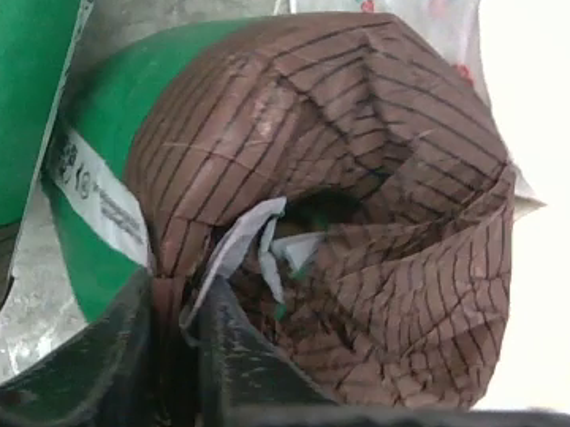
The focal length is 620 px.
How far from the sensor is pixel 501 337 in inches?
6.20

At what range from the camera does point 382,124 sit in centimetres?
14.3

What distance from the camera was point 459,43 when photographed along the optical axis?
0.159 m

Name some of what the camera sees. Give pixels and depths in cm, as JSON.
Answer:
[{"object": "brown-and-green wrapped roll", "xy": [338, 211], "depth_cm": 16.1}]

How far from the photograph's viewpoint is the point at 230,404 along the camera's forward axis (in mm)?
73

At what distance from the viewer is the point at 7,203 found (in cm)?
15.3

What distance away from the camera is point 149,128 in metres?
0.139

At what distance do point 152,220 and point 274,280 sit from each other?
1.48 inches

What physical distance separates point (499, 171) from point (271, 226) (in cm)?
5.9

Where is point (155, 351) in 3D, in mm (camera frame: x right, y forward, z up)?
(-27, 125, -28)

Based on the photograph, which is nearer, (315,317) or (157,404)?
(157,404)

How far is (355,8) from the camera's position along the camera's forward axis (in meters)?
0.205

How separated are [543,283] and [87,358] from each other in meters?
0.157

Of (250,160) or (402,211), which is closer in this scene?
(250,160)

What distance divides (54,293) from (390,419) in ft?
0.763

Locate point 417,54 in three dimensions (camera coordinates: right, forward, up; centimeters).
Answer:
(3.0, 14.6, 3.6)

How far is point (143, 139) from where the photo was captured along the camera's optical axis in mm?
139

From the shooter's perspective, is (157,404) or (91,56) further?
(91,56)
